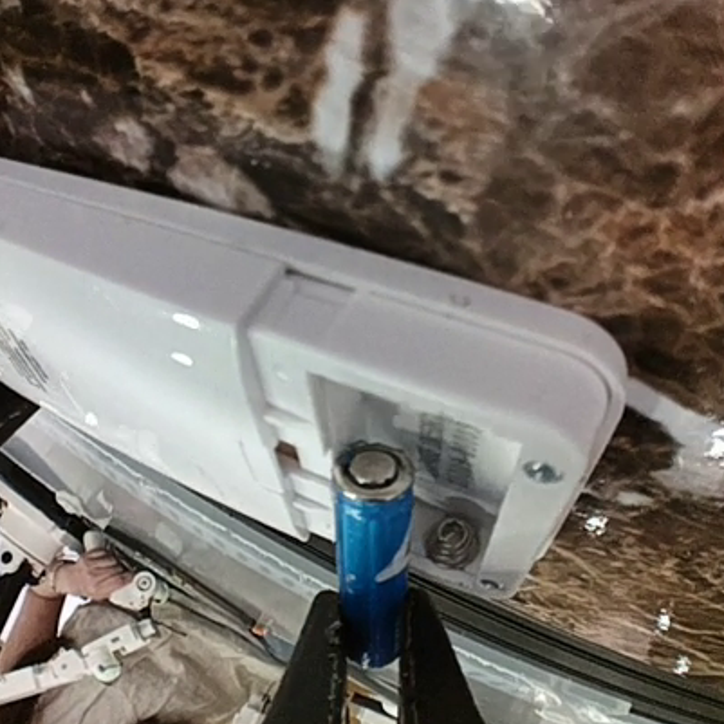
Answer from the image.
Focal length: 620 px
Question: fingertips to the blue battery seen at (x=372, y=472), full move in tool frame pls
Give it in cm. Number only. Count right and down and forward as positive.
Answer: (0.0, -4.0, -0.8)

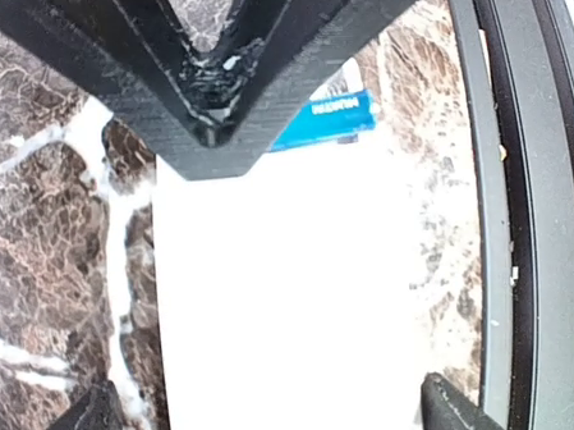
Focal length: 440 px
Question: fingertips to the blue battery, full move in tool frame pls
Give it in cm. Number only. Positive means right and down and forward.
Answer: (1.4, -5.7, 3.3)

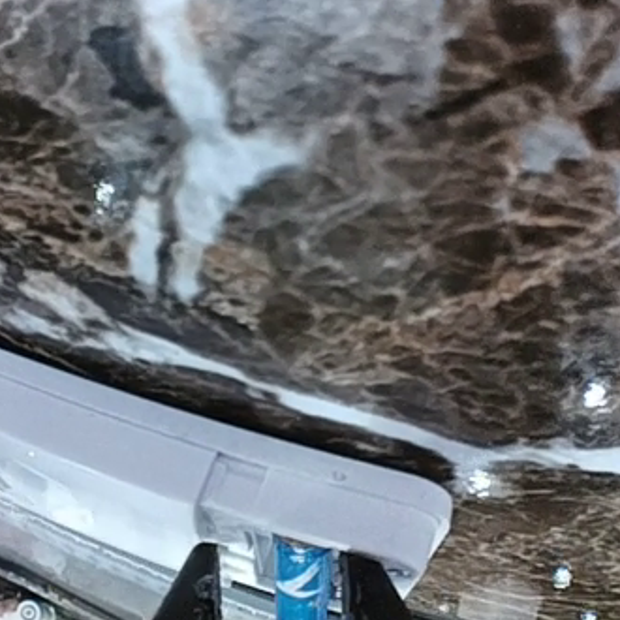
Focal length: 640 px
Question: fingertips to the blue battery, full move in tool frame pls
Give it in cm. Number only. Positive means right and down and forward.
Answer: (0.4, 0.3, 0.2)

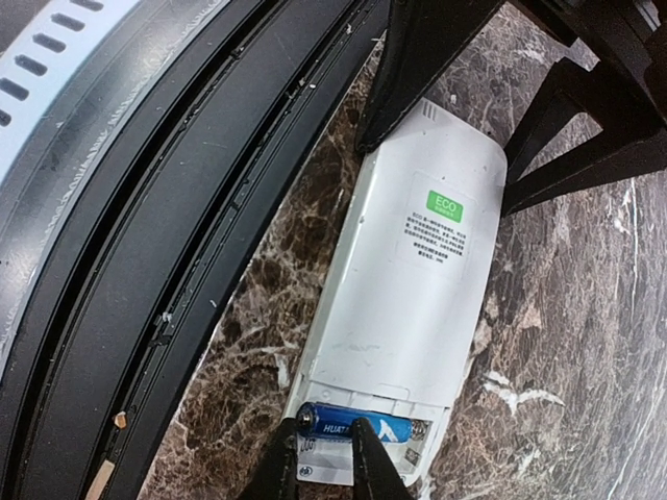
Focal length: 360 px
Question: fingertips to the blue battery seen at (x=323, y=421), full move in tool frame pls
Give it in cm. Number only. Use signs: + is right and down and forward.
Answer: (0.0, -0.4, 0.1)

